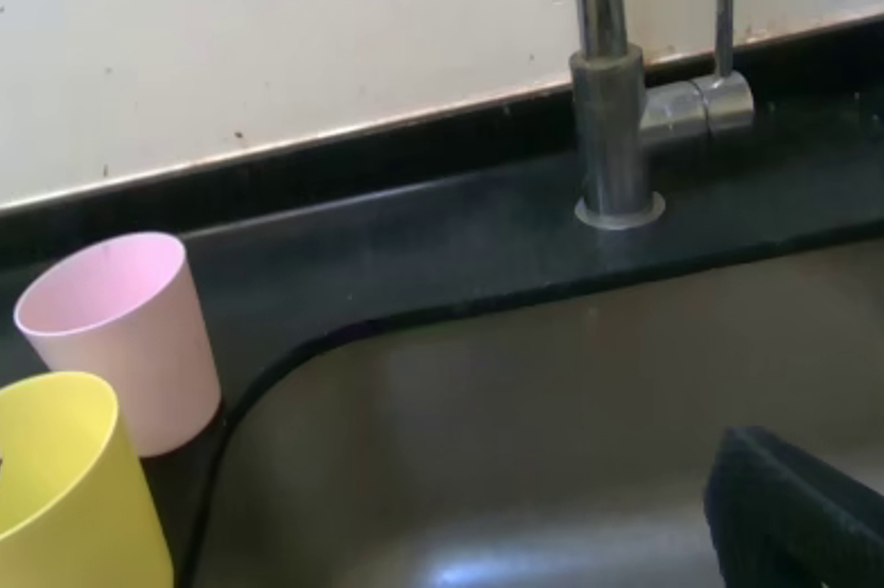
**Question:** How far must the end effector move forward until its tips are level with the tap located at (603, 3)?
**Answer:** The tap located at (603, 3) is 323 mm ahead.

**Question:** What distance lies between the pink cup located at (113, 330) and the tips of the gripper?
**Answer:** I estimate 238 mm.

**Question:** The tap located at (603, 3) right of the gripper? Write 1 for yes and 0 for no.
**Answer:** 1

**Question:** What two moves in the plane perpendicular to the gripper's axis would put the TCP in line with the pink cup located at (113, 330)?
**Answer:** It's 104 mm to the left and 124 mm down in the gripper's frame.

